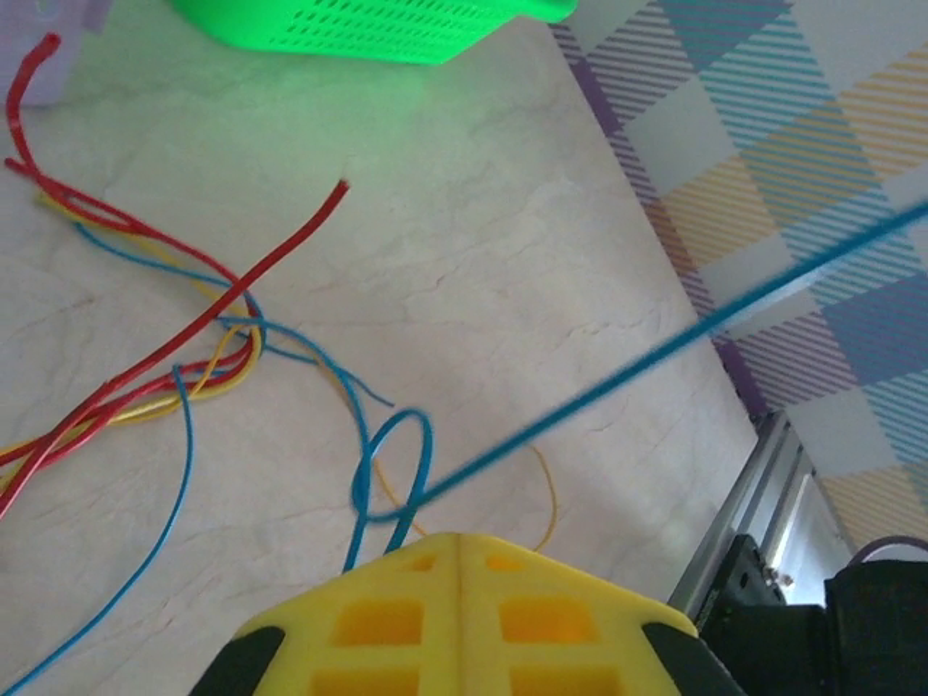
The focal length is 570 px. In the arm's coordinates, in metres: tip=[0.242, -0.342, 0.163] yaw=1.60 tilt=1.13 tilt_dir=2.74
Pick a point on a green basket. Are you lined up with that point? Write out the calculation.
Green basket: at (382, 29)
Spot straight below the gripper: (176, 616)
Error right in the picture ≈ 0.024 m
Error up in the picture ≈ 0.278 m
Picture right, in the arm's axes = (cos(yaw), sin(yaw)) = (cos(1.60), sin(1.60)) = (-0.029, 1.000)
Picture up, in the arm's axes = (-sin(yaw), cos(yaw)) = (-1.000, -0.029)
Move = error right × picture right + error up × picture up = 0.024 × (-0.029, 1.000) + 0.278 × (-1.000, -0.029) = (-0.279, 0.016) m
Goal = tip + move = (0.242, -0.342) + (-0.279, 0.016) = (-0.037, -0.326) m
Length of the move = √((-0.279)² + 0.016²) = 0.279 m
Lined up (within 0.02 m)? 0.279 ≥ 0.02, so no
